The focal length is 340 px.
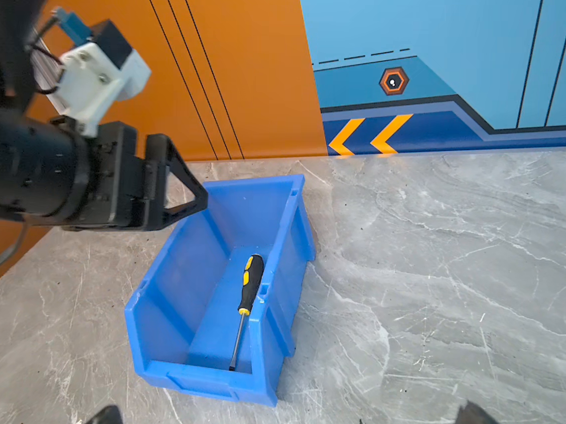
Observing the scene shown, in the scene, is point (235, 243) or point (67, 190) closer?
point (67, 190)

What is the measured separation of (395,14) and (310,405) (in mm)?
509

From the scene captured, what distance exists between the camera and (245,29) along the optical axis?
1.961ft

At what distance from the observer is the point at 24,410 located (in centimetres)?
42.3

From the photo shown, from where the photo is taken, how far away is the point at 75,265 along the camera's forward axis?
62.1 cm

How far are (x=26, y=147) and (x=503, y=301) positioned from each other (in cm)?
43.6

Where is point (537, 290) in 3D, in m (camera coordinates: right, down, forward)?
(0.277, 0.081, 0.353)

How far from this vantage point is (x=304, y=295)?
43.4 cm

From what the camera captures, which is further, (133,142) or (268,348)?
(268,348)

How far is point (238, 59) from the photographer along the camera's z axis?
63.7 cm

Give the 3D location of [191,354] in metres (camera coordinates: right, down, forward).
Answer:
(-0.114, 0.167, 0.412)

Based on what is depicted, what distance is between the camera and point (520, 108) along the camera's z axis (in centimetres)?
52.0

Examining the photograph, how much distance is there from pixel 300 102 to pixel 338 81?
0.272 ft

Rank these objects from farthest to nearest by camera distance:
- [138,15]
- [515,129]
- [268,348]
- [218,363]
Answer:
[138,15], [515,129], [218,363], [268,348]

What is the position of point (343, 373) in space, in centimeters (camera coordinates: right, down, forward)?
(6.4, 16.2, 34.6)

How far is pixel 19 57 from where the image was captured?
164 mm

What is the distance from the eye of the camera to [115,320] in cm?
49.3

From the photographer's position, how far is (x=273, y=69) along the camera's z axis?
2.056 feet

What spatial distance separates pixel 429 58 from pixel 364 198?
22.4 centimetres

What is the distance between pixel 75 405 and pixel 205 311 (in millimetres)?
184

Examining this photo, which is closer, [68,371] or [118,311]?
[68,371]

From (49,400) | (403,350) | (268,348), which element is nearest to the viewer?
(268,348)

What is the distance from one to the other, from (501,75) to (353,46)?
0.227 m
